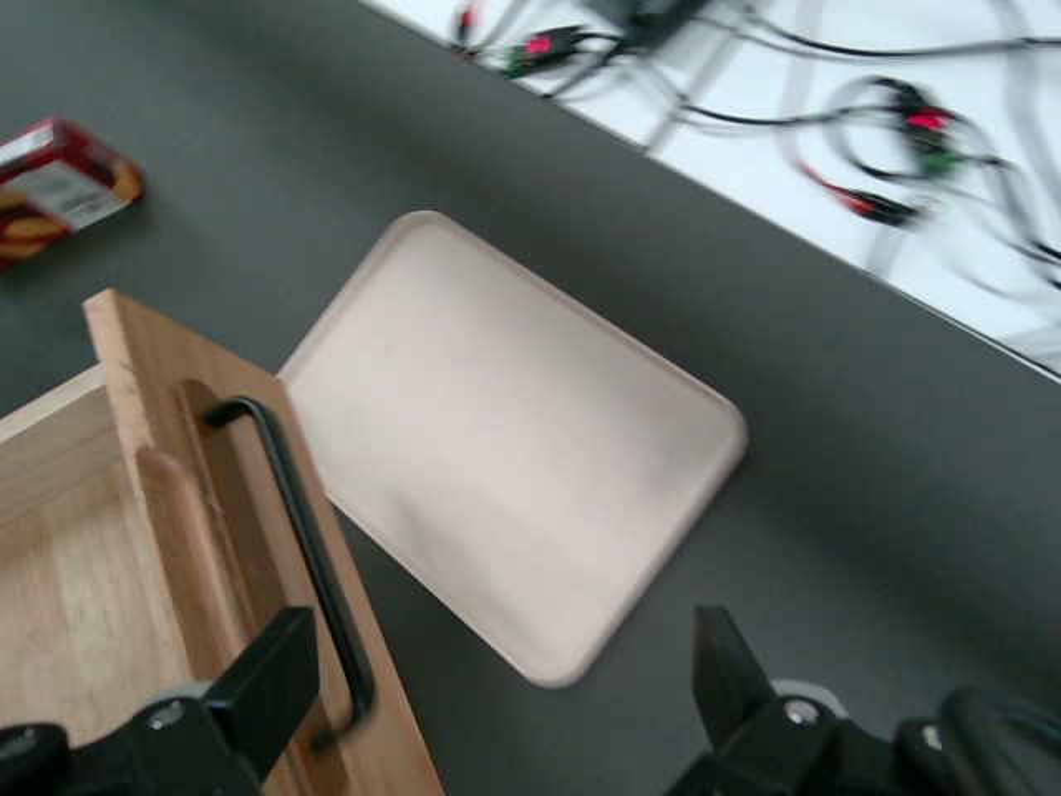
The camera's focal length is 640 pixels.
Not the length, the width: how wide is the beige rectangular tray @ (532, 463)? 27.3 cm or so.
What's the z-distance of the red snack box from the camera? 65.4 cm from the camera.
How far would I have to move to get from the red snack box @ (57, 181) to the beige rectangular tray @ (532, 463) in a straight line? Somewhere around 57.7 cm.
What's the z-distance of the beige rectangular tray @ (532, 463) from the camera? 54.6 cm, roughly.
